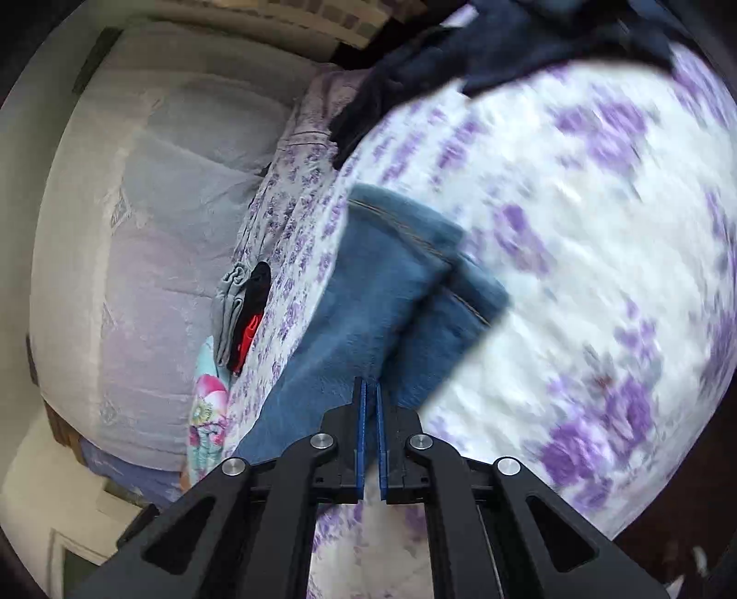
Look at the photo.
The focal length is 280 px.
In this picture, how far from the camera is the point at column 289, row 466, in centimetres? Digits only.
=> 6.3
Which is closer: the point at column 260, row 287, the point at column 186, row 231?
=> point at column 260, row 287
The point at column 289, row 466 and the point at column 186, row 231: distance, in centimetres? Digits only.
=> 95.7
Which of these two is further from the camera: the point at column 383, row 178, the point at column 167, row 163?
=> point at column 167, row 163
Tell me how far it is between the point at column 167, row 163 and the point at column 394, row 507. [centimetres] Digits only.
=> 101.8
